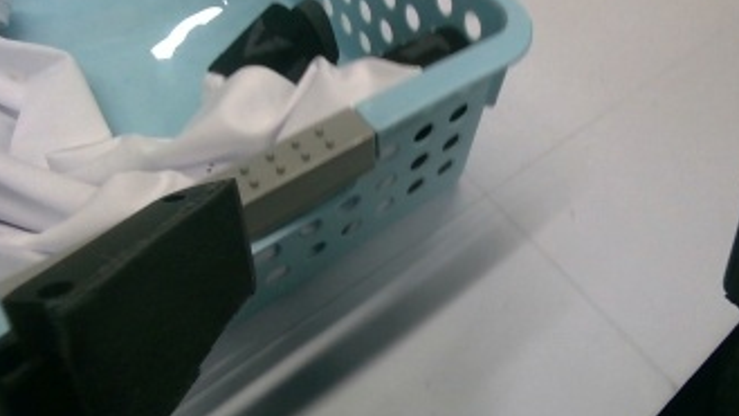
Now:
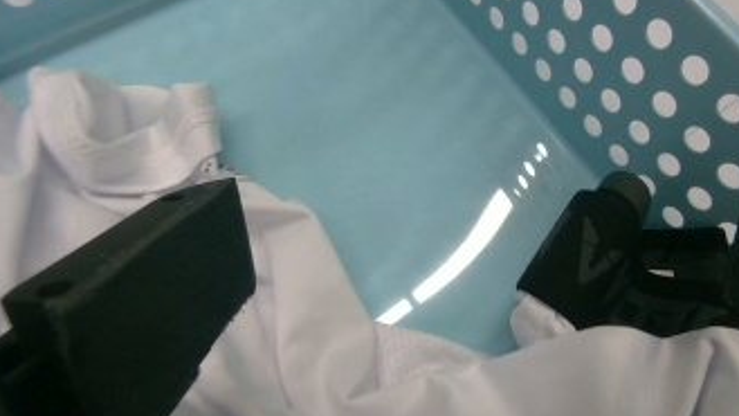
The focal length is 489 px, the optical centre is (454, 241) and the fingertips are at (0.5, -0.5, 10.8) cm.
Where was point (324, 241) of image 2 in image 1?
[78, 78]
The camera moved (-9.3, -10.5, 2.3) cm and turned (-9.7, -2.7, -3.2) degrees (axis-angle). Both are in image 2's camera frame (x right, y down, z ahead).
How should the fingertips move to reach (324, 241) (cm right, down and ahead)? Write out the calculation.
In image 1: (78, 78)
Lens distortion: small
Corrected for the turn = (78, 78) rotated by (9.7, 2.7, 3.2) degrees = (99, -34)
Parallax in y = -34 - 241 = -275 px
Pixels from centre = -34 - 241 = -275 px
Depth = (focal length * move down - pixels from centre * move ahead) / parallax = (489 * (-10.5) - (-275) * 2.3) / (-275) = (-5134.5 - (-632.5)) / (-275) = -4502 / (-275) = 16.4 cm
Right of the camera = (x - centre x) * depth / focal length = (324 - 454) * 16.4 / 489 = -4.4 cm
Down from the camera = (y - centre y) * depth / focal length = (241 - 241) * 16.4 / 489 = 0.0 cm
Offset = (right, down, depth) - fingertips = (-4.4, 0.0, 16.4) - (0.5, -0.5, 10.8) = (-4.9, 0.5, 5.6) cm
Between the fingers? no
